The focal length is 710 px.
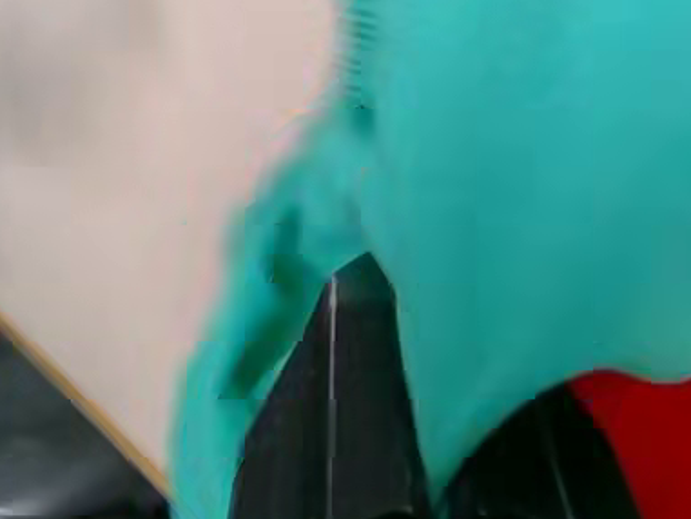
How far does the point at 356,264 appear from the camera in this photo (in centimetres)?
7.4

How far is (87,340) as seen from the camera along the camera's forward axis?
385 millimetres

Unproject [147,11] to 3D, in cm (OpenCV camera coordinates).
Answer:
(-11.7, -14.6, 41.0)

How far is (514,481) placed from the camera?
0.208ft

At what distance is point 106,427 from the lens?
1.145ft

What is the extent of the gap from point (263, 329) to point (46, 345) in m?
0.324

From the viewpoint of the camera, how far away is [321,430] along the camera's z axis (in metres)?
0.064

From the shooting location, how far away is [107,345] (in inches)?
14.76

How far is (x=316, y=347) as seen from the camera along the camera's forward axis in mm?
71

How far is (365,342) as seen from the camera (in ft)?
0.230

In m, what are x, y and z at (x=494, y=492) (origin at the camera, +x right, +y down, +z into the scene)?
(0.013, 0.020, 0.063)

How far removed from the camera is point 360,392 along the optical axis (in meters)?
0.066

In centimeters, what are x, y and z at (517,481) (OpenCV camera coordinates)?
(1.5, 1.9, 6.3)
